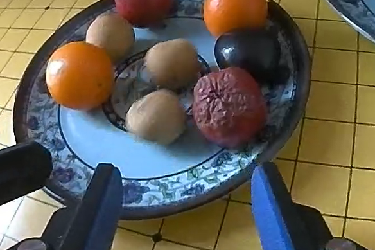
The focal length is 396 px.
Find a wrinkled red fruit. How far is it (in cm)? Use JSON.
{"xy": [229, 106], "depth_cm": 14.7}
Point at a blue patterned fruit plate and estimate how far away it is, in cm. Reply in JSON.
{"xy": [226, 174], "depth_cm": 15.0}
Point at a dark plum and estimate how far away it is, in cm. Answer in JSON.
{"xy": [247, 52], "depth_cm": 16.9}
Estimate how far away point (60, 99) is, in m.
0.181
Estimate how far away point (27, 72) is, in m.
0.205
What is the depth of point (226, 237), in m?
0.142
